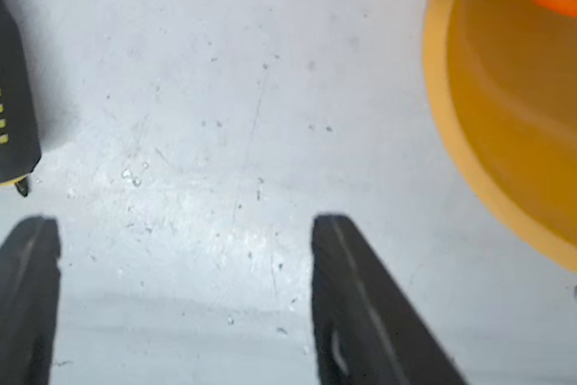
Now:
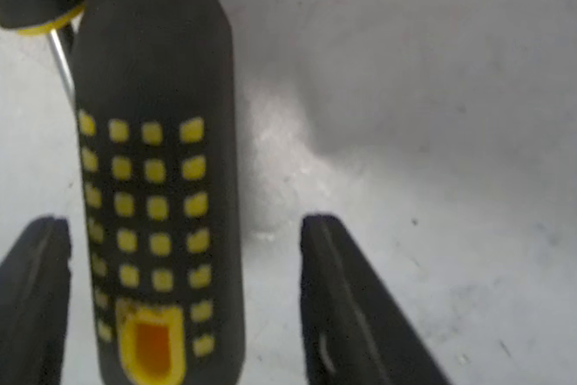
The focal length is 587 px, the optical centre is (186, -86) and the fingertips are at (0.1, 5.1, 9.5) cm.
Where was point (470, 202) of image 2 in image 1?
[123, 80]
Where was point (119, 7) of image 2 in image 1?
out of view
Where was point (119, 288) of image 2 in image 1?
out of view
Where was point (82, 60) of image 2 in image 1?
out of view
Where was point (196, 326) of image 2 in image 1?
out of view
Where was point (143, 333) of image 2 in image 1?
out of view
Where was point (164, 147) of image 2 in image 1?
out of view
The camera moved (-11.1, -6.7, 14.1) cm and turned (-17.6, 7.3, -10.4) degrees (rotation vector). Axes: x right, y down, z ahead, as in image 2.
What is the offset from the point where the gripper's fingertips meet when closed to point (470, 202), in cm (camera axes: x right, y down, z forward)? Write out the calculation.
Match in image 1: (123, 80)
Lens distortion: small
Without the rotation = (123, 80) rotated by (17.6, -7.3, 10.4) degrees = (37, -123)
Parallax in x = 37 - 470 = -433 px
Pixels from centre = 37 - 186 = -149 px
Depth = (focal length * move right - pixels from centre * move ahead) / parallax = (587 * (-11.1) - (-149) * 14.1) / (-433) = (-6515.7 - (-2100.9)) / (-433) = -4414.8 / (-433) = 10.2 cm
Right of the camera: about 5.0 cm
Down from the camera: about 4.7 cm
Offset = (right, down, depth) - fingertips = (5.0, 4.7, 10.2) - (0.1, 5.1, 9.5) = (4.9, -0.4, 0.7) cm
If I closed now, would that point be between the fingertips? maybe
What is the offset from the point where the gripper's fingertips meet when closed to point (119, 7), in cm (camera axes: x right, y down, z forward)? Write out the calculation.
Match in image 1: out of view, so can't triangulate
Depth: about 8.7 cm
Right of the camera = (x - centre x) * depth / focal length = (119 - 186) * 8.7 / 587 = -1.0 cm
Down from the camera = (y - centre y) * depth / focal length = (7 - (-86)) * 8.7 / 587 = 1.4 cm
Offset = (right, down, depth) - fingertips = (-1.0, 1.4, 8.7) - (0.1, 5.1, 9.5) = (-1.1, -3.7, -0.8) cm
If I closed now, would that point be between the fingertips? no
